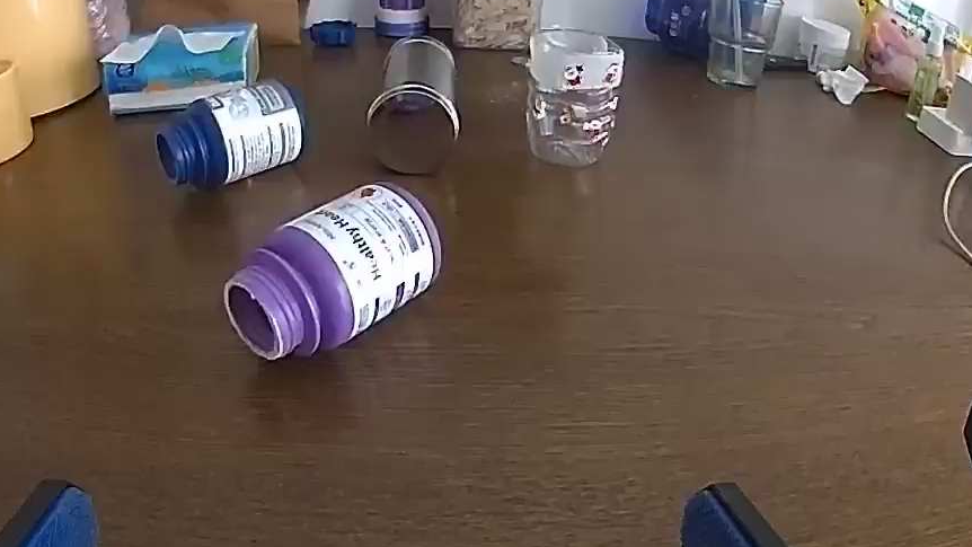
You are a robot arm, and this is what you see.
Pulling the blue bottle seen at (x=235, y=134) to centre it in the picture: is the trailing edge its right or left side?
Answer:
left
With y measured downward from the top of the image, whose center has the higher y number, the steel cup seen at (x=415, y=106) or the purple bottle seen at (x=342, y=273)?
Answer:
the purple bottle
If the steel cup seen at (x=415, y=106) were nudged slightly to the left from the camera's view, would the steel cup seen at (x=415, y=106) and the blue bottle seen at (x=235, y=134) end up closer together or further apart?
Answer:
closer together
